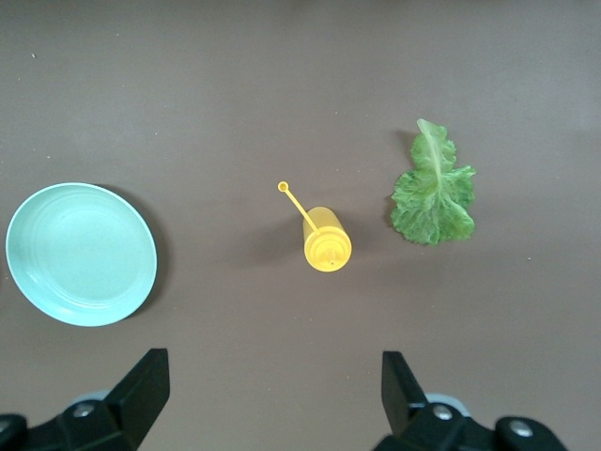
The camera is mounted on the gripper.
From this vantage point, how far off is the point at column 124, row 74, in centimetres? 46.0
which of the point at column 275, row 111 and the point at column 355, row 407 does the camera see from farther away point at column 355, row 407
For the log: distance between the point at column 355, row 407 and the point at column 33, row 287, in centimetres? 49.8
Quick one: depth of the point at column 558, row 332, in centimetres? 53.6
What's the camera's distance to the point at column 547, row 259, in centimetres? 51.4
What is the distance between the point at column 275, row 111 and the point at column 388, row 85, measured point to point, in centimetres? 14.9
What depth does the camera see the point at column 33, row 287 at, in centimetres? 49.8
